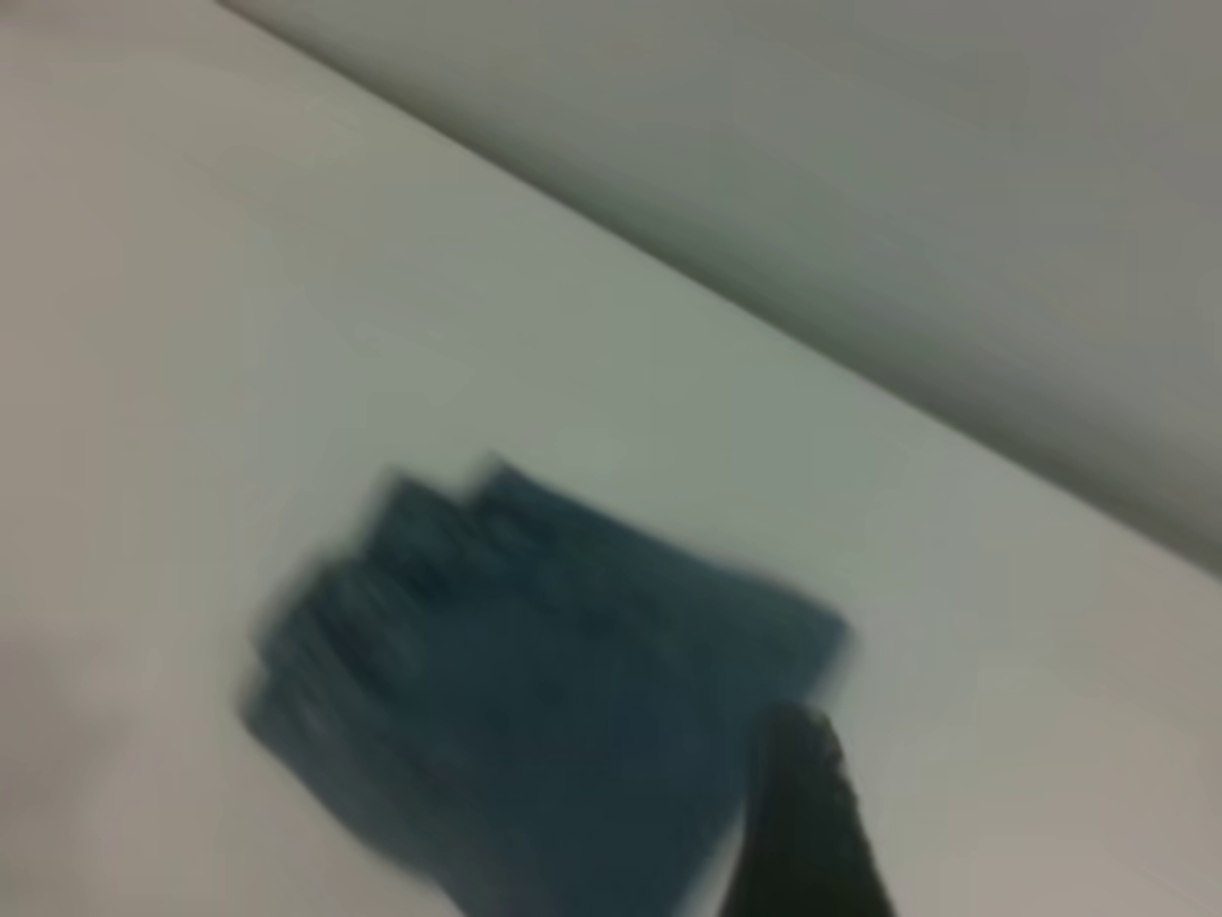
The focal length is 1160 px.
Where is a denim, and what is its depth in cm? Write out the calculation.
Pixel: (520, 688)
Edges: (408, 866), (625, 526)
Span in the image = √((625 − 408)² + (866 − 526)²) = 403 px
Actual span ≈ 22.1 cm
Depth = focal length × actual span ÷ span in the image = 1160 × 22.1 ÷ 403 = 63.6 cm
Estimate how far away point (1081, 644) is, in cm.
66.8
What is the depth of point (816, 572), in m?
0.68
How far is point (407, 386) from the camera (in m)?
0.72
